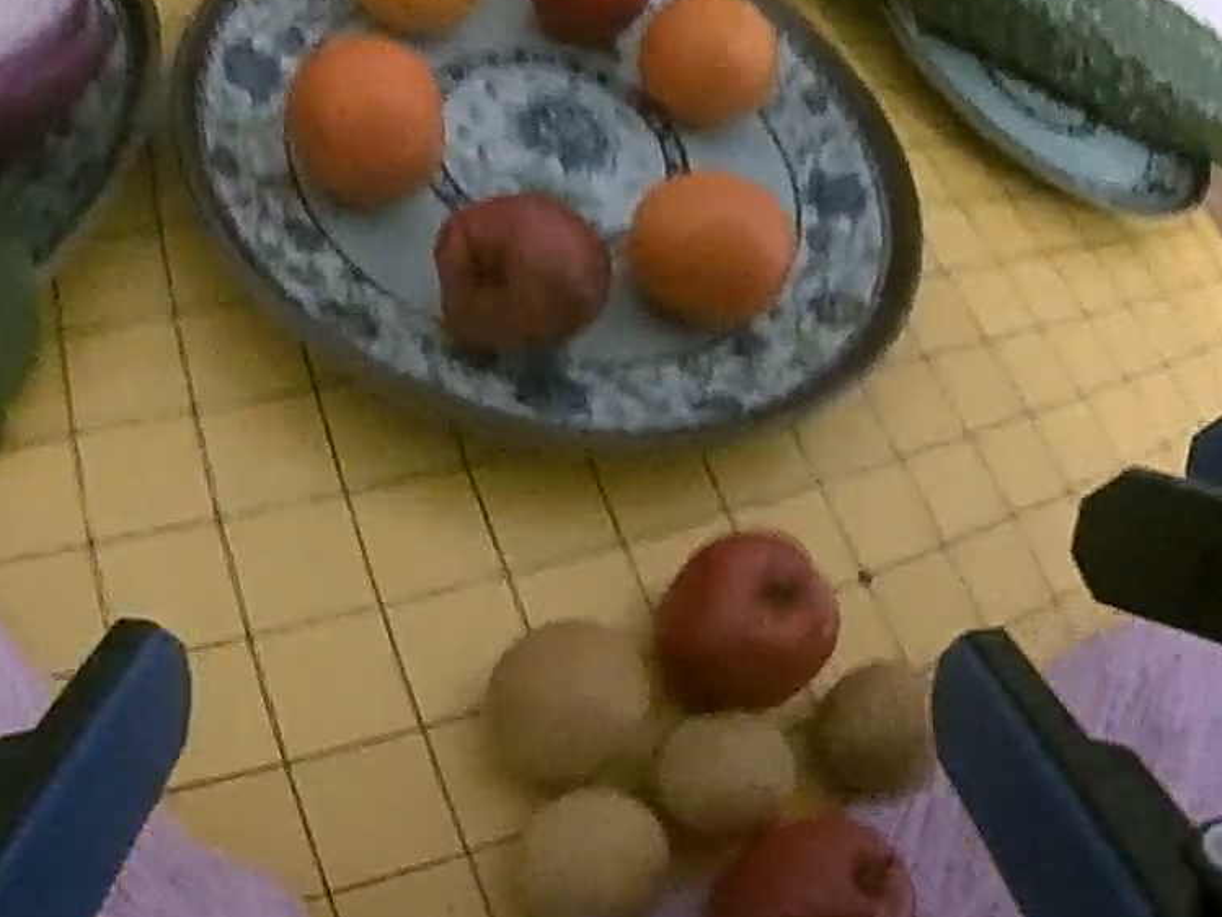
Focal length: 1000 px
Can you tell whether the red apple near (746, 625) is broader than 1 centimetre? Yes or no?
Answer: yes
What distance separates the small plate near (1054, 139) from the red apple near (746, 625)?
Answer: 23.7 centimetres
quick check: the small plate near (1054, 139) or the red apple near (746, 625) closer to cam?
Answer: the red apple
